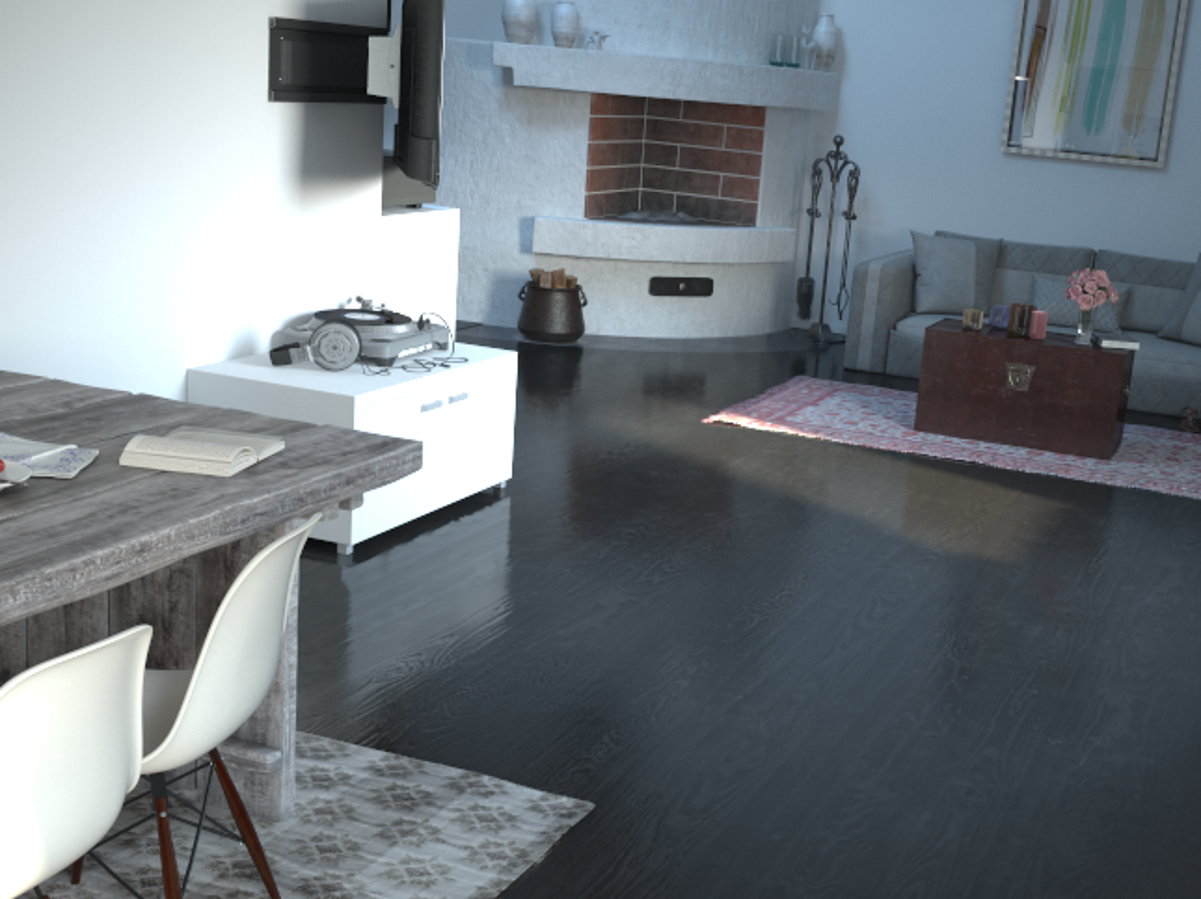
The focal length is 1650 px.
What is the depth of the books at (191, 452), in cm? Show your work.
Edge pixels: (131, 438), (276, 453)
Actual span ≈ 26.7 cm
Apparent span = √((276 - 131)² + (453 - 438)²) = 146 px
Distance from the camera = focal length · actual span / apparent span = 1650 · 26.7 / 146 = 301.7 cm
